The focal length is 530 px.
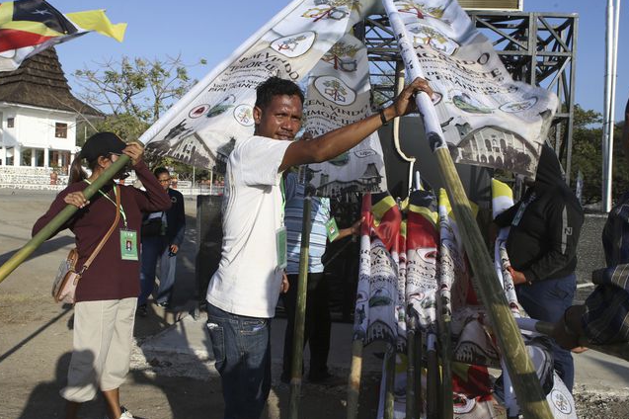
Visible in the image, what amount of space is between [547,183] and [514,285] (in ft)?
2.43

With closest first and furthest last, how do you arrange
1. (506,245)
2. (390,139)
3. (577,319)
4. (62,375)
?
(577,319) → (506,245) → (62,375) → (390,139)

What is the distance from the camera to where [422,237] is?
359cm

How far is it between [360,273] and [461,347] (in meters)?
0.73

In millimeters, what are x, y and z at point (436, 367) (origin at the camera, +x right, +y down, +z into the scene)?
(656, 843, 2862)

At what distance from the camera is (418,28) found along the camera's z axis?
10.1 ft

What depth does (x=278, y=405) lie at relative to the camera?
4.30m

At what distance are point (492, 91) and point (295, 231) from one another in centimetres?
199

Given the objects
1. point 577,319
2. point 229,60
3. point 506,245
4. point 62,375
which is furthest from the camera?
point 62,375

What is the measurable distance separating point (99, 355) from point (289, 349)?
1644mm

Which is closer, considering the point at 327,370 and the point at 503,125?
the point at 503,125

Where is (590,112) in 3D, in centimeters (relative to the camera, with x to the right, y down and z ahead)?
(1330, -468, 2556)

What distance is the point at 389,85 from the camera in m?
11.5

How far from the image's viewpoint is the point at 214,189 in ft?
100

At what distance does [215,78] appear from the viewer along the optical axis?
10.2ft

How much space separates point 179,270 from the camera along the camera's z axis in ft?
32.9

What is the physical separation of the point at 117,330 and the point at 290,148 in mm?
2052

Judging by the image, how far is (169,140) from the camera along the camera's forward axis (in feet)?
9.73

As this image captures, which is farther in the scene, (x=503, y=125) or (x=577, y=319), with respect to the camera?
(x=503, y=125)

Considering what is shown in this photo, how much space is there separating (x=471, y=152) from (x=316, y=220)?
6.26 feet

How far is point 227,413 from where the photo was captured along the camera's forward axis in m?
2.57

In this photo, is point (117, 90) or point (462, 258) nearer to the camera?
point (462, 258)

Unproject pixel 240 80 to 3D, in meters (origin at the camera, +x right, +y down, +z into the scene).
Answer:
(-0.45, -0.78, 3.23)
